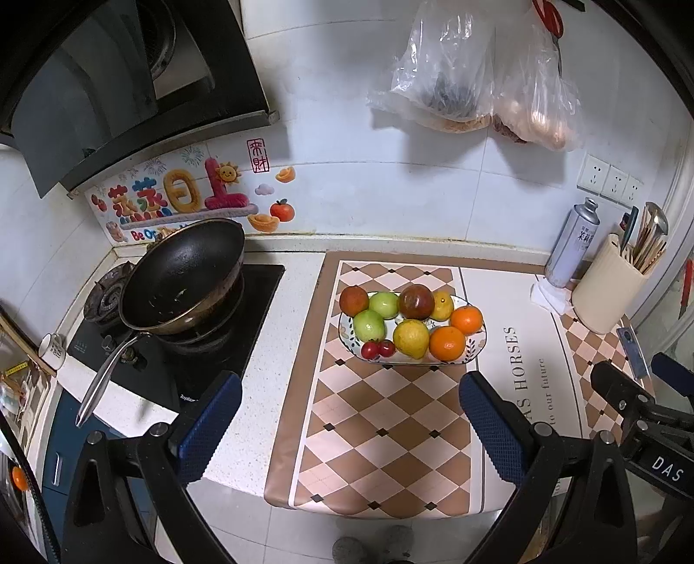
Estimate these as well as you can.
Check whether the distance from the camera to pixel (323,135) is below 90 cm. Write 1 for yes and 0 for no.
1
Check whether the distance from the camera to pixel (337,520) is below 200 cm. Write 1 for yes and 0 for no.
1
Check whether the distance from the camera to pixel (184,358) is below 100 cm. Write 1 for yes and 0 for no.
1
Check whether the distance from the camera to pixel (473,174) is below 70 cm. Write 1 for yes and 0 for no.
1
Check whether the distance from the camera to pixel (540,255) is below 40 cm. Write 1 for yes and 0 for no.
0
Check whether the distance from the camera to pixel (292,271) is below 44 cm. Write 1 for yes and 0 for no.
0
